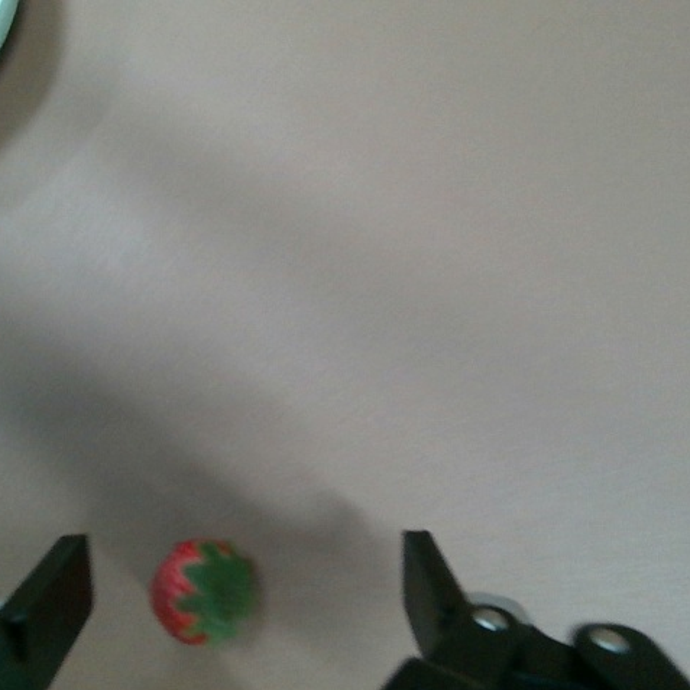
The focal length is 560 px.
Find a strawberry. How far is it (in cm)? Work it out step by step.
Location: (203, 589)
Edges: (171, 634), (235, 549)
Size in the image = sqrt((235 - 171)^2 + (634 - 549)^2) = 106 px
Real size ≈ 3.2 cm
Depth = focal length * real size / size in the image = 560 * 3.2 / 106 = 16.9 cm
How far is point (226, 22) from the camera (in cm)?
25.3
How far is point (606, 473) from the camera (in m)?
0.183
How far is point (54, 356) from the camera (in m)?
0.220
